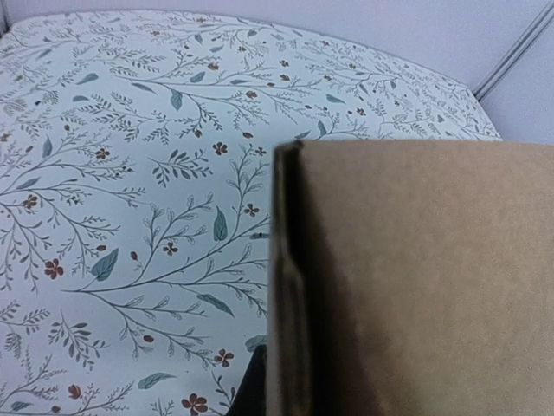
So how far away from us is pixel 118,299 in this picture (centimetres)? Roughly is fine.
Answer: 21 centimetres
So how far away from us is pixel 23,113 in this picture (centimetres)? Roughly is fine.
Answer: 26 centimetres
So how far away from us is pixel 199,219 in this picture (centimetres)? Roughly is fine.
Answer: 27 centimetres
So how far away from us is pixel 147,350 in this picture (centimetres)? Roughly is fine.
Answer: 20 centimetres
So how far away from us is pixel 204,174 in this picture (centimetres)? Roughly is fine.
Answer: 29 centimetres
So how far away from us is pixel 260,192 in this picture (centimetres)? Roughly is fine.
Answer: 30 centimetres
